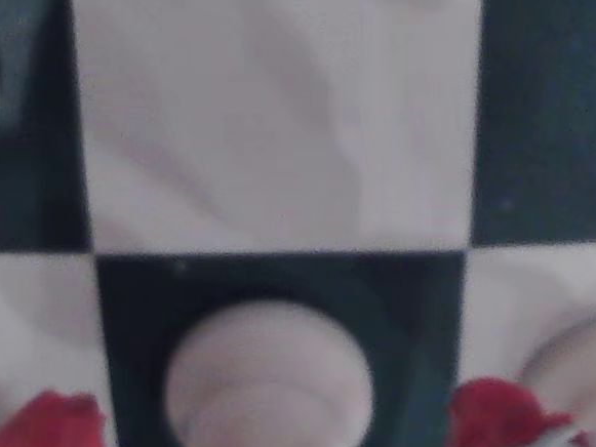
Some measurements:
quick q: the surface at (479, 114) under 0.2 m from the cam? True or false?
true
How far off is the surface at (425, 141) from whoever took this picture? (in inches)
roughly 4.6 in
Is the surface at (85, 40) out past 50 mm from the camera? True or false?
true
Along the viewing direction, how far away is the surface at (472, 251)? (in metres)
roughly 0.123 m
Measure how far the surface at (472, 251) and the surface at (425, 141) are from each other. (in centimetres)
roughly 1.3 cm
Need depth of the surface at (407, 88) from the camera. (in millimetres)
roughly 116 mm
